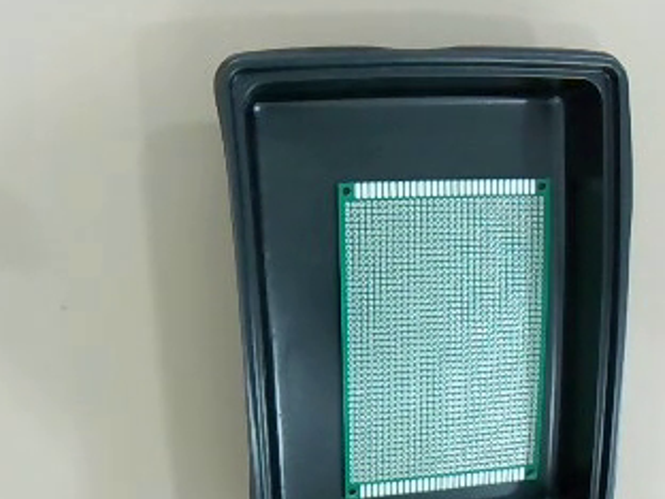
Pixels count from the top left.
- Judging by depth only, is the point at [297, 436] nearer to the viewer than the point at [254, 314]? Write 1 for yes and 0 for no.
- 0
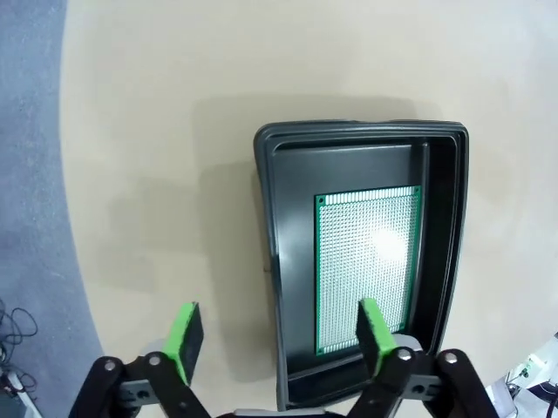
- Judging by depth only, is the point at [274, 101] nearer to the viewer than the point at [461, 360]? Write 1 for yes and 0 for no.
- 0
